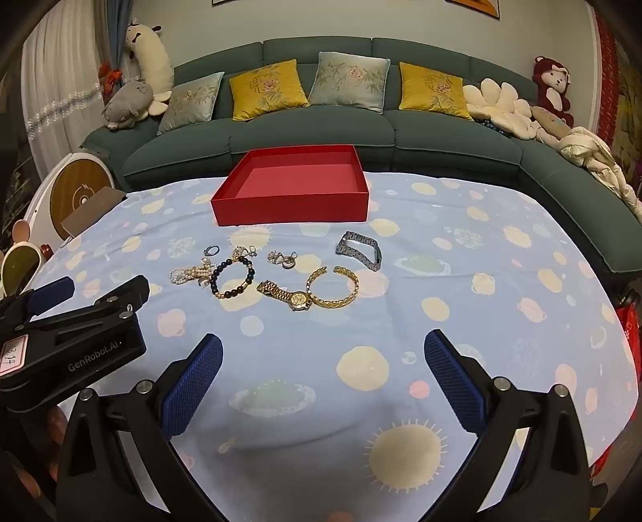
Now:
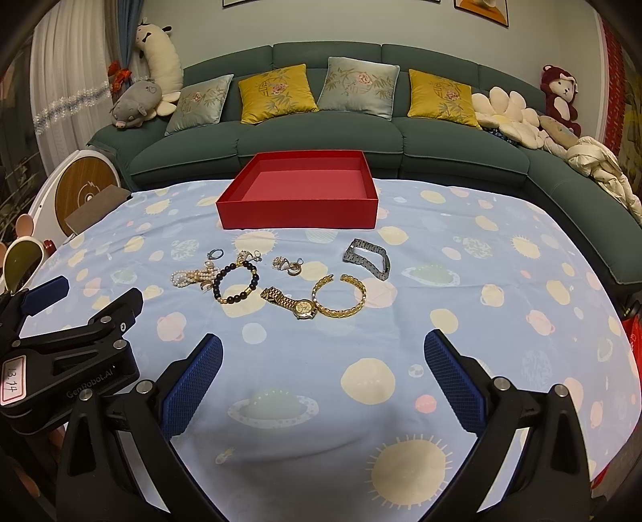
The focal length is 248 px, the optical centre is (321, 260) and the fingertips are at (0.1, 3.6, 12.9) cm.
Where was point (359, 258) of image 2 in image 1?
[351, 250]
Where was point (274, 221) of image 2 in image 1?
[268, 217]
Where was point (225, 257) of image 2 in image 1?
[221, 253]
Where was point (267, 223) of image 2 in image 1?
[261, 219]
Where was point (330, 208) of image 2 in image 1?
[323, 202]
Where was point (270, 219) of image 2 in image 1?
[264, 215]
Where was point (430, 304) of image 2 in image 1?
[421, 294]
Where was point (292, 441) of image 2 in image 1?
[291, 428]
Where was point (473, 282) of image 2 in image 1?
[464, 271]
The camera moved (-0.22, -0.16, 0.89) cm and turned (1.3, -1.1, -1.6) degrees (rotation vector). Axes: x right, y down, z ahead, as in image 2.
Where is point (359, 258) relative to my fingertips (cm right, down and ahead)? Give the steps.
Match in image 1: (351, 250)
Lens distortion: small
With the camera's turn undone = (351, 250) rotated by (-1.3, 1.1, 1.6) degrees = (356, 257)
Parallax in x = 356 − 359 = -3 px, too small to triangulate
Estimated depth ≈ 30.9 cm
Right of the camera = (x − centre x) × depth ÷ focal length = (359 − 321) × 30.9 ÷ 248 = 4.7 cm
Down from the camera = (y − centre y) × depth ÷ focal length = (258 − 260) × 30.9 ÷ 248 = -0.2 cm
From the fingertips = (right, down, depth) − fingertips = (4.7, -0.2, 30.9) − (0.1, 3.6, 12.9) = (4.6, -3.8, 18.0) cm
Between the fingers? no
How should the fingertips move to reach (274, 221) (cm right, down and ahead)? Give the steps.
Match in image 1: (268, 217)
Lens distortion: small
With the camera's turn undone = (268, 217) rotated by (-1.3, 1.1, 1.6) degrees = (274, 222)
Parallax in y = 222 − 221 = 1 px, too small to triangulate
Estimated depth ≈ 35.9 cm
Right of the camera ≈ -7.0 cm
Down from the camera ≈ -5.7 cm
From the fingertips = (right, down, depth) − fingertips = (-7.0, -5.7, 35.9) − (0.1, 3.6, 12.9) = (-7.1, -9.3, 23.0) cm
Between the fingers? no
